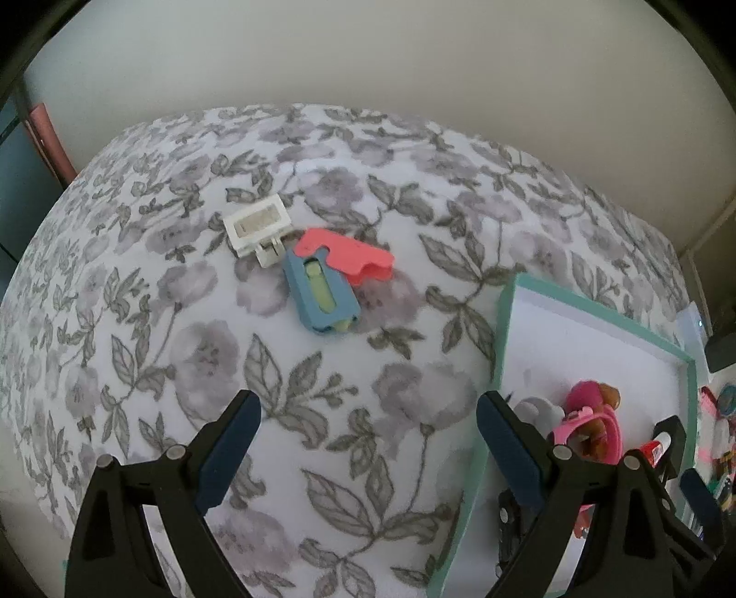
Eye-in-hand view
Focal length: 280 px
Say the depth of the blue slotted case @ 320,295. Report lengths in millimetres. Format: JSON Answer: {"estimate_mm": 186}
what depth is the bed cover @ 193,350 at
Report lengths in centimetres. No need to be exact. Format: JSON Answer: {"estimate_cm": 18}
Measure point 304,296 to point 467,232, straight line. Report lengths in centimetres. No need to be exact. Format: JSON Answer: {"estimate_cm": 15}
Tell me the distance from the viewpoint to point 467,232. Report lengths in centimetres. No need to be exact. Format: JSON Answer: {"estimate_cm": 23}
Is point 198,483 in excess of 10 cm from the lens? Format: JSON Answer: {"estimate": false}
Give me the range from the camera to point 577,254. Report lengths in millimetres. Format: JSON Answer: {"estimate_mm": 221}
